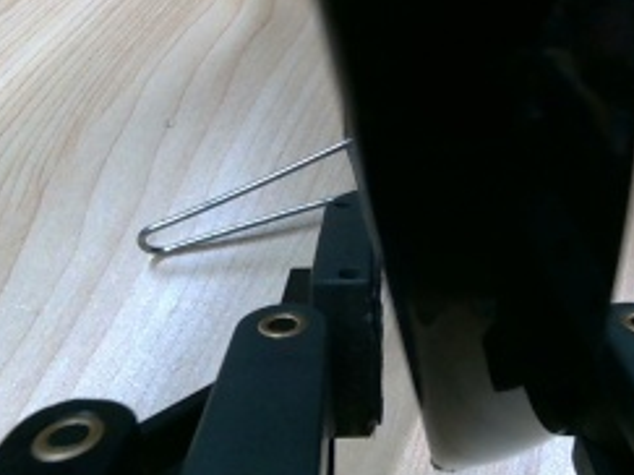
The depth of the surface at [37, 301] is 177 millimetres.
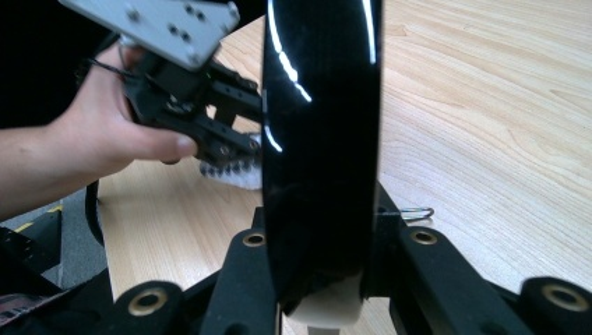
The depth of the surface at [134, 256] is 280 millimetres.
